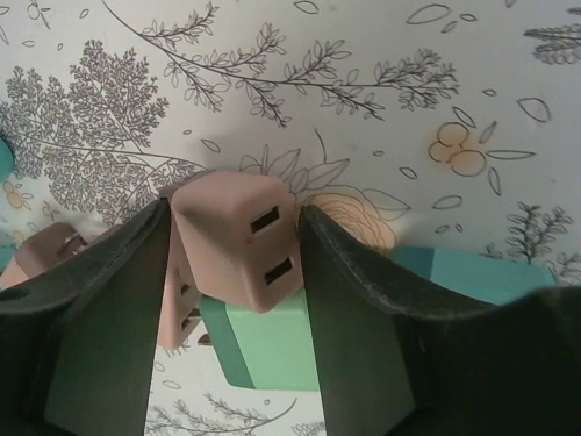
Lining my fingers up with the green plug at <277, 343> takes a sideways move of 1.5 centimeters right.
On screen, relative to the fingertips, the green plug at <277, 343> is lower.
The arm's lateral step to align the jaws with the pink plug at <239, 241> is 0.2 centimeters right.
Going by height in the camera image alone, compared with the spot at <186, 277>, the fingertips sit higher.
